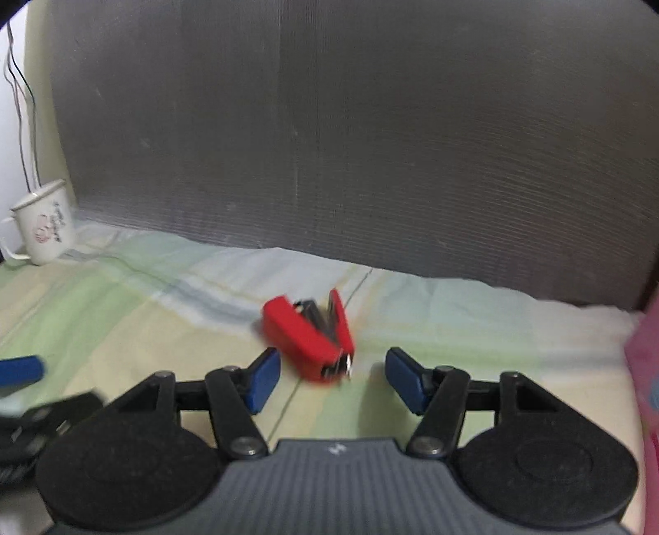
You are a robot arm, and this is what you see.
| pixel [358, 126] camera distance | 20.8 cm |
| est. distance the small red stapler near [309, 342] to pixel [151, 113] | 29.1 cm |
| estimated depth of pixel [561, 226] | 19.9 cm |
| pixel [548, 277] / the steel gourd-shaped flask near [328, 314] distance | not found |
